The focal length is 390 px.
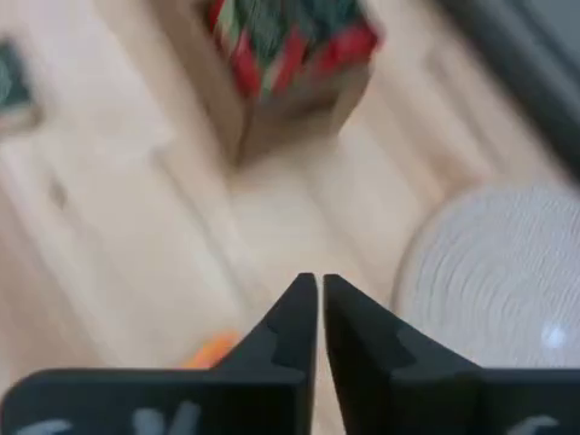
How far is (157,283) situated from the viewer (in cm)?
20.7

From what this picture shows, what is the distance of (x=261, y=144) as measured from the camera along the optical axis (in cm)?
22.0

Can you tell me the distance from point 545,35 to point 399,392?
37.8 cm

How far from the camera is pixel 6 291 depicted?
190 mm

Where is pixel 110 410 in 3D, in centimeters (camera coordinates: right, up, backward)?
(-1.7, -1.8, -3.6)

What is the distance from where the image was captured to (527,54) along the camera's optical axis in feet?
0.946

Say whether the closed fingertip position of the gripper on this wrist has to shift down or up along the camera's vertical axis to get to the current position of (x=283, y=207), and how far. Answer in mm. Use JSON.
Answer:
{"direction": "up", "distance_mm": 25}

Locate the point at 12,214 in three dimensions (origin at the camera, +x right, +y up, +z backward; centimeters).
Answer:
(-14.5, 0.2, -20.0)

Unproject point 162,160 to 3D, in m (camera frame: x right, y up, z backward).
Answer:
(-0.074, 0.033, -0.226)

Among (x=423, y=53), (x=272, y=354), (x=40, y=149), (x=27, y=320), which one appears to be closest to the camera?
(x=272, y=354)

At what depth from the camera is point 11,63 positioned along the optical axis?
0.219 m

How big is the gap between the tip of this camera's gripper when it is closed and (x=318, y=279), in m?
0.118

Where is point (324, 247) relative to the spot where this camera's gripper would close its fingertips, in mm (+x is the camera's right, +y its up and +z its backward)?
(12, 2, -123)

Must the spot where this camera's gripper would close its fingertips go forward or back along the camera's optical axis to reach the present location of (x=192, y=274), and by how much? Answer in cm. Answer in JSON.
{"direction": "forward", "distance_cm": 10.2}

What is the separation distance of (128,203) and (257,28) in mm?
114

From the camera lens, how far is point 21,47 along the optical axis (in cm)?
22.5

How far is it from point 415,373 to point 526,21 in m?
0.368

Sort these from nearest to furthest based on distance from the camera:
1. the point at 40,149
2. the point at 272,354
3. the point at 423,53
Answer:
the point at 272,354 < the point at 40,149 < the point at 423,53

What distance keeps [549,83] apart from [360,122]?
5.76 inches

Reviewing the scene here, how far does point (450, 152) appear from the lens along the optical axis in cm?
27.1

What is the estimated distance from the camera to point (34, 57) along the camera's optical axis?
22.6 centimetres

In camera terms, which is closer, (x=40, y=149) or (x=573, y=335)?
(x=40, y=149)

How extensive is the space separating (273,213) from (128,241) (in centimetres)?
8.2

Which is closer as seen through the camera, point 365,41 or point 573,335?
point 365,41

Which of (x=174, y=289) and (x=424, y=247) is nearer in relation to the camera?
(x=174, y=289)

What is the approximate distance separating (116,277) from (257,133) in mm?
105

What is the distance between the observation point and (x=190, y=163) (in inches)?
9.01
